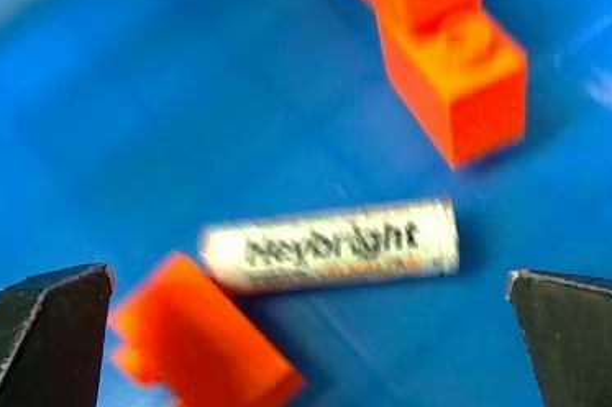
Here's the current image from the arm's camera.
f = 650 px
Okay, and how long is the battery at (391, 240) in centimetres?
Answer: I'd guess 5 centimetres.
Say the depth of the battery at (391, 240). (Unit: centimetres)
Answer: The camera is 12 centimetres from the battery at (391, 240).
